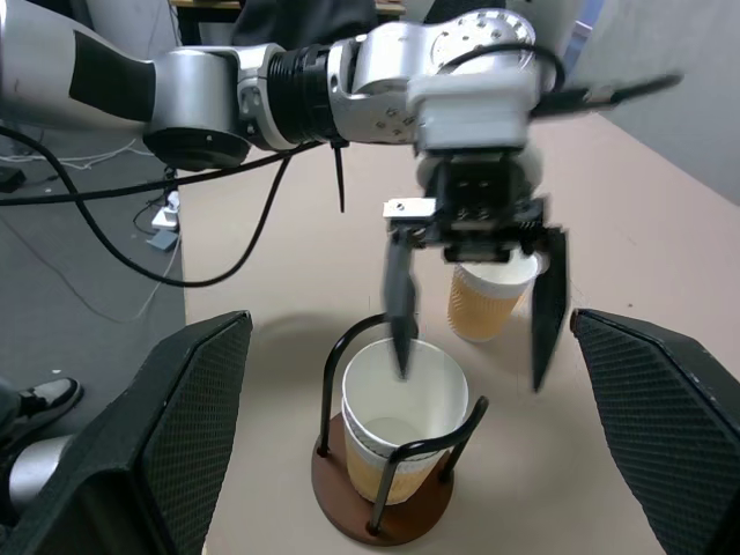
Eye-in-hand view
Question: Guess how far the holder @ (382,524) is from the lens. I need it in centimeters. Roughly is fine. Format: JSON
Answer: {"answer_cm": 30}

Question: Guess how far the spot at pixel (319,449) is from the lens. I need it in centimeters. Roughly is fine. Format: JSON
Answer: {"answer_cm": 32}

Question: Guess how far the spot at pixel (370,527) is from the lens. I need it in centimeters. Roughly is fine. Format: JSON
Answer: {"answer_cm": 29}

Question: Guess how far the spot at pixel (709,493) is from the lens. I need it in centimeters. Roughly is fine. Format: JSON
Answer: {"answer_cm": 6}

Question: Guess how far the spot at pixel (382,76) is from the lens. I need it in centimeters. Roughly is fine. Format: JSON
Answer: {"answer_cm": 26}

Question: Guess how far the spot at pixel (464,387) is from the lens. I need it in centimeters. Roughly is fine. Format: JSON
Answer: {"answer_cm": 25}

